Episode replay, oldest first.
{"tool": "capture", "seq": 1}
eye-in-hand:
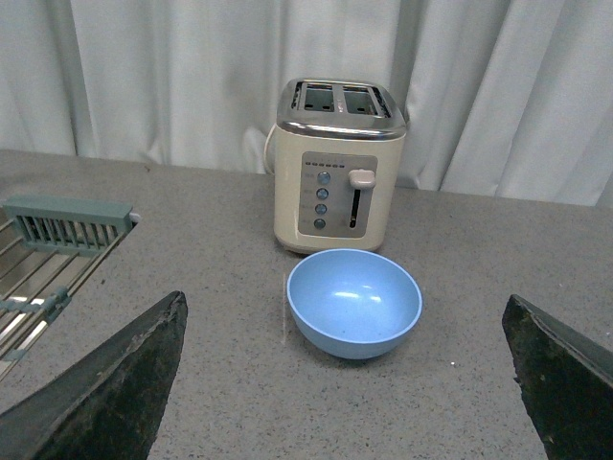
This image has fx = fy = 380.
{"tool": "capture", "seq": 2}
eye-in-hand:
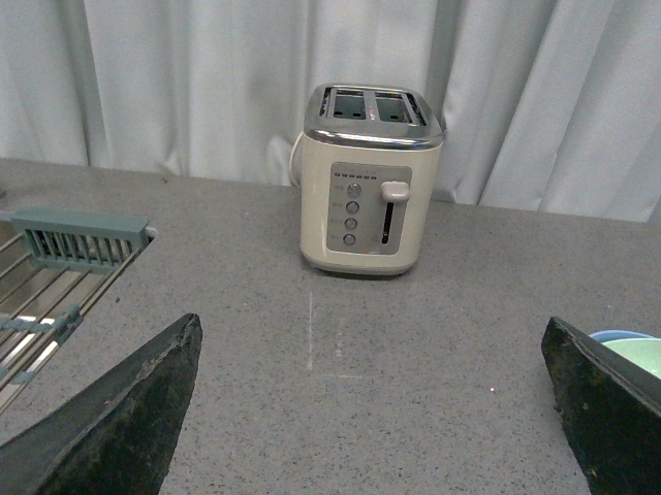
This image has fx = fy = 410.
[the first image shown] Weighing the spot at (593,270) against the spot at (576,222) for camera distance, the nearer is the spot at (593,270).
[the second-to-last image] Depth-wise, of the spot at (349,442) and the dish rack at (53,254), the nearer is the spot at (349,442).
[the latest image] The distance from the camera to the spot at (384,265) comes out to 48.7 centimeters.
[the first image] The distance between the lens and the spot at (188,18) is 58.9 centimeters.
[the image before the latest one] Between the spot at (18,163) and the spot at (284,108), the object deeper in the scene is the spot at (18,163).
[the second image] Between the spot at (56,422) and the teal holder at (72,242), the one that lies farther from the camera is the teal holder at (72,242).
